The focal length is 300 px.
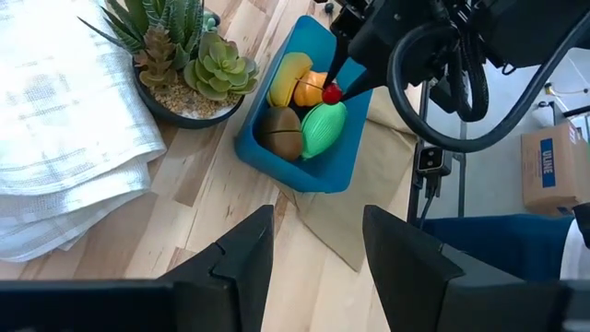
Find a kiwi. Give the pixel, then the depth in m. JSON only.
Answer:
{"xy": [283, 134], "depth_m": 0.323}

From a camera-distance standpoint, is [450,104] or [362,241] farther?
[362,241]

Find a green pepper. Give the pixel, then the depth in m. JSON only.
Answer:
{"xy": [322, 130], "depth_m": 0.363}

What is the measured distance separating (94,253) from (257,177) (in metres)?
0.173

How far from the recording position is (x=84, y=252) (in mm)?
250

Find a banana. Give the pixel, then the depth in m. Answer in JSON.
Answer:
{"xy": [288, 74], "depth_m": 0.364}

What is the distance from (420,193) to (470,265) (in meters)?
0.476

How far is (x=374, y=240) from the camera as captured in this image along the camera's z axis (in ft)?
0.308

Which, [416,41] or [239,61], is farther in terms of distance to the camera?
[239,61]

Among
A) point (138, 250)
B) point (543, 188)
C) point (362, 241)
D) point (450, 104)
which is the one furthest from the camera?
point (543, 188)

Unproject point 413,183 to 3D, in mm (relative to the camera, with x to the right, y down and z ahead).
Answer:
(196, 24, 501)

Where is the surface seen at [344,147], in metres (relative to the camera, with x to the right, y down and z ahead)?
(0.058, -0.027, 0.368)

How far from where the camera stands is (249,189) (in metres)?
0.345

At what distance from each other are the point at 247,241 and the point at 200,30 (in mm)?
227

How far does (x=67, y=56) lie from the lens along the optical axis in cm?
24.9

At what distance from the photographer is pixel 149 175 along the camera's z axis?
0.952 ft

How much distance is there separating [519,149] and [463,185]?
1.109 metres

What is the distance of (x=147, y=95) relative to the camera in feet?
0.826

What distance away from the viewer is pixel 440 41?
0.712 ft

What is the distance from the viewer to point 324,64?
1.329 ft
